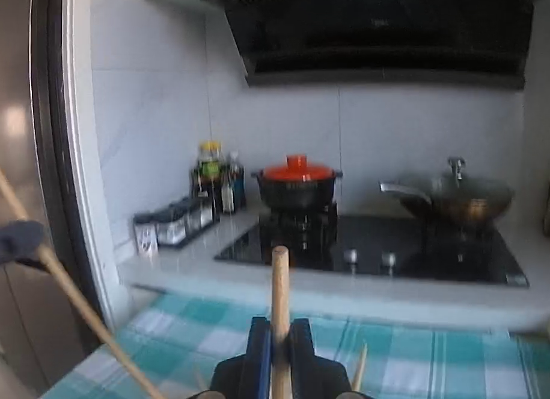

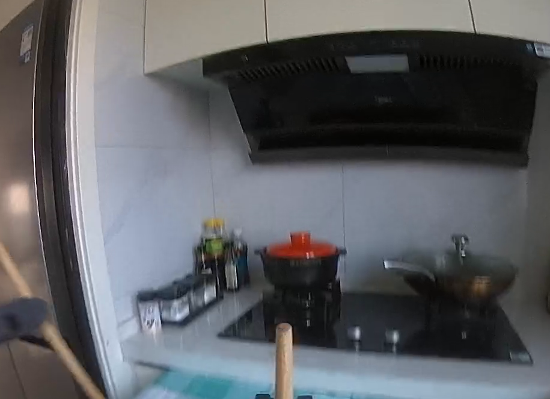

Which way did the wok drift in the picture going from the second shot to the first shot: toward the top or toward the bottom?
toward the top
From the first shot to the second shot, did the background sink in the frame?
yes
